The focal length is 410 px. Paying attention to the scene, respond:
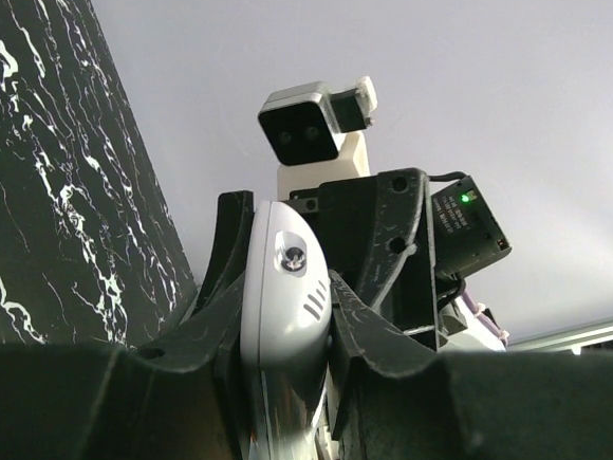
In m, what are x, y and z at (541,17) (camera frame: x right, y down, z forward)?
(0.385, -0.348, 0.674)

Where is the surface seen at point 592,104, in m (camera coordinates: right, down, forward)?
(0.491, -0.216, 0.711)

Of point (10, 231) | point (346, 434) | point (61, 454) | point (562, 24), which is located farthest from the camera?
point (562, 24)

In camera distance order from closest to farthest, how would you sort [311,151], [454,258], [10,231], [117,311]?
[311,151], [454,258], [10,231], [117,311]

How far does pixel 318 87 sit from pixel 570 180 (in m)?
0.696

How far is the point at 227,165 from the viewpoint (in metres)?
0.739

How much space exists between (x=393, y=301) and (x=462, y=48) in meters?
0.633

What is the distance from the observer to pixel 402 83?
0.703 metres

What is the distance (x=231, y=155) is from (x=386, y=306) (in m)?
0.592

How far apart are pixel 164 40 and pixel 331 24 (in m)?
0.282

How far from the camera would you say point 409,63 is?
69.5cm

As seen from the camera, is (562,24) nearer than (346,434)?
No

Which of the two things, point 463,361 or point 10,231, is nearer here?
point 463,361

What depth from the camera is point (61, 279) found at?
0.381 metres

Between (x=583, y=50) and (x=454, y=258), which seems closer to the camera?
(x=454, y=258)

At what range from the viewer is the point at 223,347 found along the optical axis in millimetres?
78

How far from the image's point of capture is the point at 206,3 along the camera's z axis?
667 mm

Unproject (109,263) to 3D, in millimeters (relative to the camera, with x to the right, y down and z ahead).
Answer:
(-229, 39, 470)

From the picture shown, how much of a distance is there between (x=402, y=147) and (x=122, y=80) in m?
0.482

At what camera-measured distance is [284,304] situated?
0.274ft

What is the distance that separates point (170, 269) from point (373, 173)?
385 mm

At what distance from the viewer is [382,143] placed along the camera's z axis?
73.0 centimetres

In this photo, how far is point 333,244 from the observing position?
0.741 ft
